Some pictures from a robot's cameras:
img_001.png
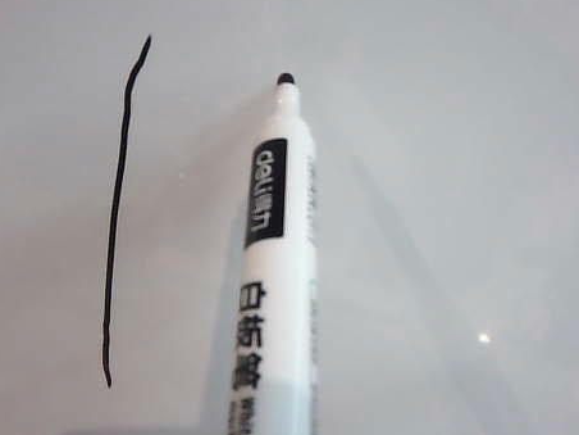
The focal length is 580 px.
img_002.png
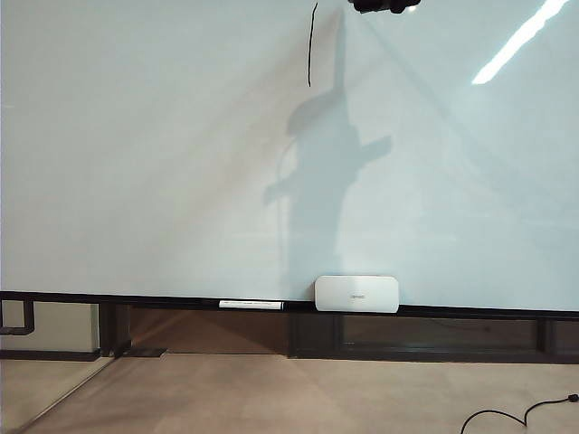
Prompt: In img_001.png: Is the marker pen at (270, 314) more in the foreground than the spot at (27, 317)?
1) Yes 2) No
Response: 1

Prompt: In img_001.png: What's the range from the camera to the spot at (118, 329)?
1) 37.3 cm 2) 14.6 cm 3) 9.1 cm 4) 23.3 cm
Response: 4

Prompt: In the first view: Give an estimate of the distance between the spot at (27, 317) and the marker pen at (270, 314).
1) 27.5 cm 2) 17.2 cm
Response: 2

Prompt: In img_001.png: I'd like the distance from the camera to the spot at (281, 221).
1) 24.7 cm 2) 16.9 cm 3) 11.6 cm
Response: 3

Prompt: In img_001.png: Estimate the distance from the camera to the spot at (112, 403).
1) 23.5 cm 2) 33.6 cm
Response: 1

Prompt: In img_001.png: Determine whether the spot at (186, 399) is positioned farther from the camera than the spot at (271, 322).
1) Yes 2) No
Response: 1

